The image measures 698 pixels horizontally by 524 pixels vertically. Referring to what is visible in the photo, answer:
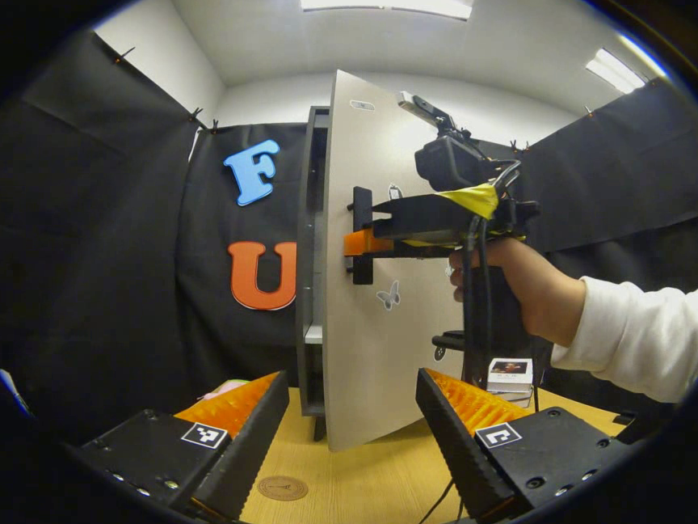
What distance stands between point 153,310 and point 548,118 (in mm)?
3076

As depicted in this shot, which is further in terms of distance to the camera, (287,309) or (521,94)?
(521,94)

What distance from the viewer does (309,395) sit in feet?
1.755

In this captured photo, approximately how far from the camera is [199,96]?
1.252m

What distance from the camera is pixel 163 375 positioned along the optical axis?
2.294ft

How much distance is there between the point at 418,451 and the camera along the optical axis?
1.381 ft

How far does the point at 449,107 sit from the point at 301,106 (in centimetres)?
104.8

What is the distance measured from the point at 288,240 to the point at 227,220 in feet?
0.932

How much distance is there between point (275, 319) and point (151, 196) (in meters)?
0.722

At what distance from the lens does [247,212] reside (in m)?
0.984

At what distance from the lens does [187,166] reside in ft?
2.950

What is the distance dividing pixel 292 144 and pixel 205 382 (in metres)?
1.261

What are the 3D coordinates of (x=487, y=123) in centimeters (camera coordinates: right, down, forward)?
(98.5, -113.2, 140.6)

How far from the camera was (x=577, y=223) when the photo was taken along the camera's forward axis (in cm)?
80.2

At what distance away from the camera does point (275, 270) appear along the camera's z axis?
92.0cm

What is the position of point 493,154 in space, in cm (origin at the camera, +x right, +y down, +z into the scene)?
(74.4, -63.7, 108.2)

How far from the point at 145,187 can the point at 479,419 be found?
1.111 meters

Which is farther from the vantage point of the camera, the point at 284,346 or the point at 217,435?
the point at 284,346

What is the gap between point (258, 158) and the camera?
104.3cm

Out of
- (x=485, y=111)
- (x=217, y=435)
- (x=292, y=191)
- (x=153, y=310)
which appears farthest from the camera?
(x=485, y=111)

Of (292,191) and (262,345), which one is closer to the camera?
(262,345)

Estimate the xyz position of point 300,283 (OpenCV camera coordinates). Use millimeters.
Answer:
(-94, 47, 490)

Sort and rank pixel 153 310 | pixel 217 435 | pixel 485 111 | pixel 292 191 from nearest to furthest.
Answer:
pixel 217 435
pixel 153 310
pixel 292 191
pixel 485 111
